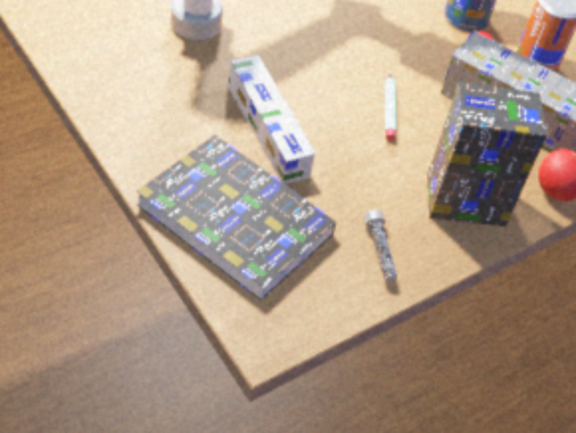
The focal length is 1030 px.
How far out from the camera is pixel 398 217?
1237 millimetres

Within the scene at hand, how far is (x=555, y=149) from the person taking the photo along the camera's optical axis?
132.9 cm

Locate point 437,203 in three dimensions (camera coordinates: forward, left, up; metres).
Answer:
(1.219, -0.179, 0.015)

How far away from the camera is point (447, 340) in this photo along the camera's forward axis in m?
2.269

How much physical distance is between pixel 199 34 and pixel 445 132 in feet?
1.242

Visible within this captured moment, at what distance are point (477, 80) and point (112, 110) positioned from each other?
0.468 m

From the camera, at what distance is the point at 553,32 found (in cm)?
135.9

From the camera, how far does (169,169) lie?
1207 millimetres

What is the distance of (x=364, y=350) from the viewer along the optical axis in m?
2.228

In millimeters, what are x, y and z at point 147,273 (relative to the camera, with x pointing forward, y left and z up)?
(2289, 302, -122)

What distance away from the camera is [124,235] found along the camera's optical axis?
234.5cm

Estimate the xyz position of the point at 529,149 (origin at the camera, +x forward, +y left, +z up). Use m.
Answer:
(1.139, -0.272, 0.075)

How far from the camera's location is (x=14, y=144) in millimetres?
2473

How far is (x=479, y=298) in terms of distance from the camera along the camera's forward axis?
92.57 inches
